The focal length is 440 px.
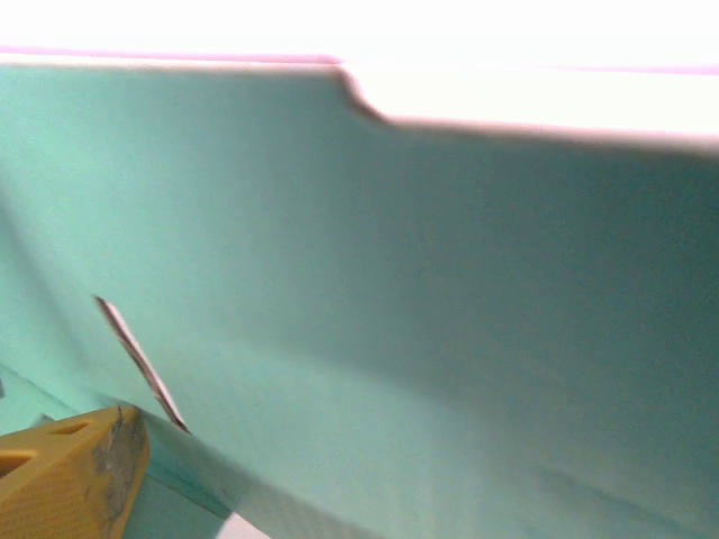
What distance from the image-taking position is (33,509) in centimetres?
6.6

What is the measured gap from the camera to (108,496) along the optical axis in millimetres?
83

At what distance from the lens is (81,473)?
76 mm

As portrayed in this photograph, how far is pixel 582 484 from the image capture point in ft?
0.160

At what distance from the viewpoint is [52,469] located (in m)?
0.069

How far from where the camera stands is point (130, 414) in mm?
91

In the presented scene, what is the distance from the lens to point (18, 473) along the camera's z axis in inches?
2.61

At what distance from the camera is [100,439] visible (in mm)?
81
